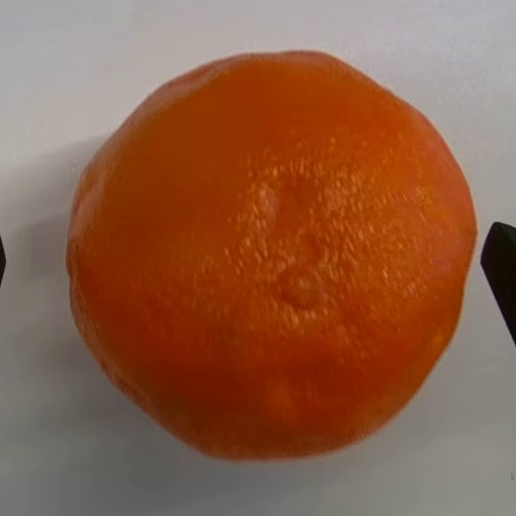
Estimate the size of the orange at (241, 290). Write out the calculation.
Real span ≈ 6.1 cm
Endpoints: (149, 414), (390, 93)
Span in the image = sqrt((390 - 149)^2 + (414 - 93)^2) = 401 px
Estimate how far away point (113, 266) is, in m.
0.092
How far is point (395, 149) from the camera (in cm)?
9.1
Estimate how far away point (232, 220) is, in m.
0.087
